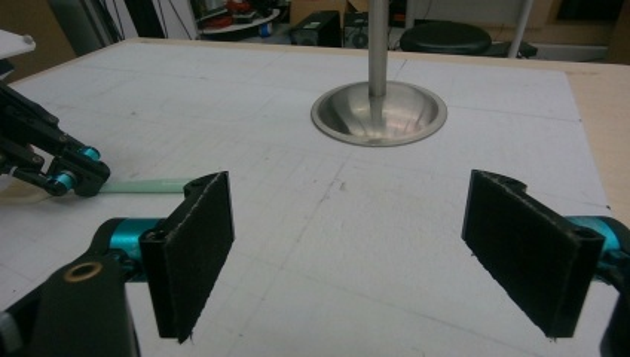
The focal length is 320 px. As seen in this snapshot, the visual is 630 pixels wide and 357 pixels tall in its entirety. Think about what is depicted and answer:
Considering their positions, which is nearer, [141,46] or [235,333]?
[235,333]

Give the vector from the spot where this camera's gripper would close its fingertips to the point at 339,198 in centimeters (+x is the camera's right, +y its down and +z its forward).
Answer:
(1.1, 1.0, 14.7)

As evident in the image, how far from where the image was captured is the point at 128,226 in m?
0.076

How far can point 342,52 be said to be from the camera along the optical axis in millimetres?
521

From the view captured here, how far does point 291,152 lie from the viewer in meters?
0.315

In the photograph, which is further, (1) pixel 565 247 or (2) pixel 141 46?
(2) pixel 141 46

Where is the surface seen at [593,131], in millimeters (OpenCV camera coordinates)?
(263, -44, 302)

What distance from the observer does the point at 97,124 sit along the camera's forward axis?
0.400 metres

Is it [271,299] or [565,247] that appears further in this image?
[271,299]

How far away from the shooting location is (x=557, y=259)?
0.067 metres

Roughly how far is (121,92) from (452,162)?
463mm

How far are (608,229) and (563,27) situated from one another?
2668mm

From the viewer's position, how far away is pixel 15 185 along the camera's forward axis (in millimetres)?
312

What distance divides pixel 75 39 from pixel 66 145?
7.722 feet

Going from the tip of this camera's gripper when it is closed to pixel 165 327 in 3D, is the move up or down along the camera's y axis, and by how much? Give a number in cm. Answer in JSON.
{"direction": "down", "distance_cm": 2.5}

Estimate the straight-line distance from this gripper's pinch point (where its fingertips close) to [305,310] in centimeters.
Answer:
10.5

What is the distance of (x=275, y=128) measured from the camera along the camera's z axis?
353 millimetres

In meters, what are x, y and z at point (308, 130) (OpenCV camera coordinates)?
(-0.007, -0.051, 0.345)

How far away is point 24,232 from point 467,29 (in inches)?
54.52

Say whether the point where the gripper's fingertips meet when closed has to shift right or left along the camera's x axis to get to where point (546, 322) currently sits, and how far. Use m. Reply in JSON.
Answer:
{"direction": "right", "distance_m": 0.042}

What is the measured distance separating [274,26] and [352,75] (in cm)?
311.4

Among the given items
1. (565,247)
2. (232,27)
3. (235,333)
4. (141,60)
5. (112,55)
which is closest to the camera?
(565,247)

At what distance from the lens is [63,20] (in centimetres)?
197.4

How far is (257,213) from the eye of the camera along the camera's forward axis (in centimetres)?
25.4

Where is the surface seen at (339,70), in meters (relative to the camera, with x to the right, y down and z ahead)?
(0.035, -0.154, 0.463)

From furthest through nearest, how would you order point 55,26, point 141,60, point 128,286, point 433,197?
point 55,26 → point 141,60 → point 433,197 → point 128,286

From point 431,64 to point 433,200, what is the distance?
27.9 centimetres
